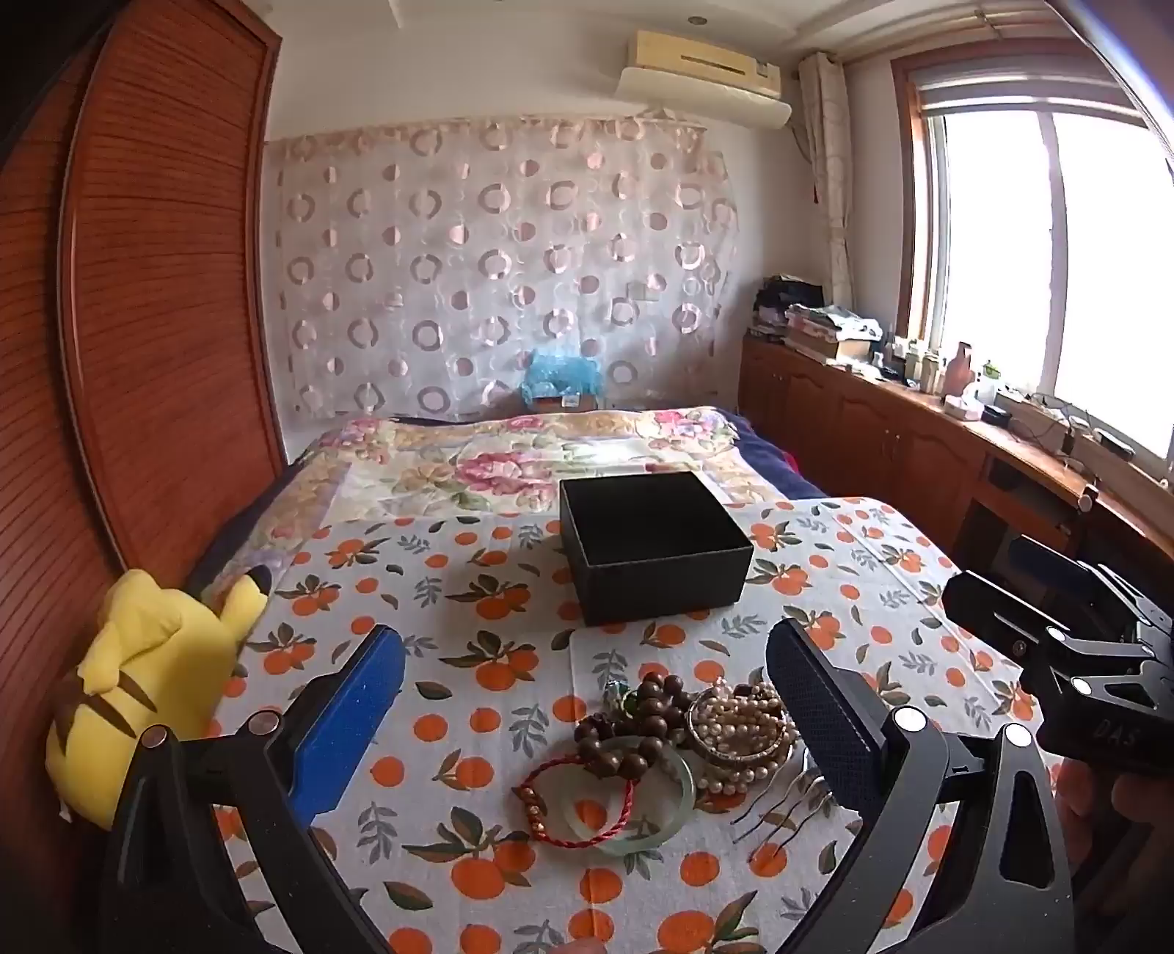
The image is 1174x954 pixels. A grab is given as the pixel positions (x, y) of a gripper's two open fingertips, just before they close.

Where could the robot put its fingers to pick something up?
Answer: [[545, 865], [569, 815]]

